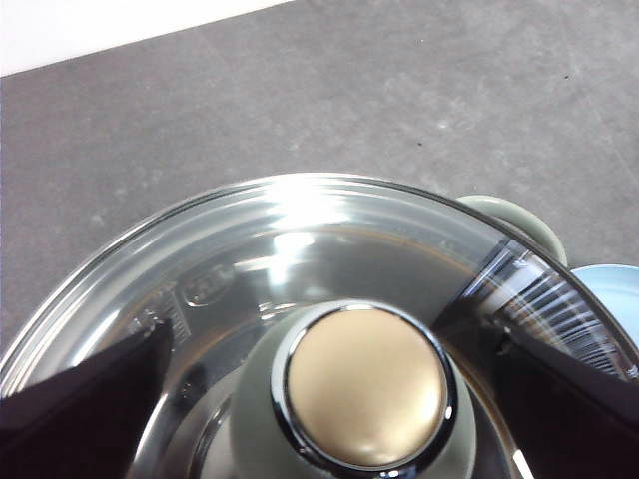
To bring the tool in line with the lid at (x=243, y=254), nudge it left.
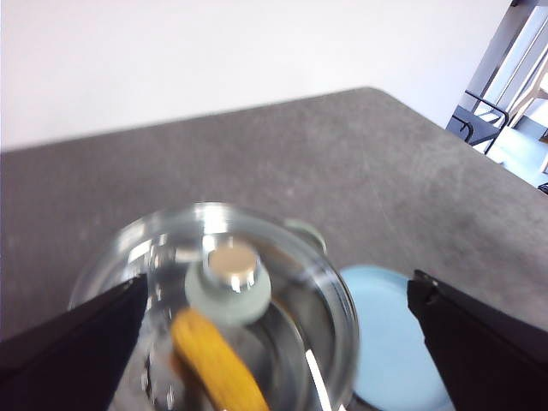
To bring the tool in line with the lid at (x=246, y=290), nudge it left.
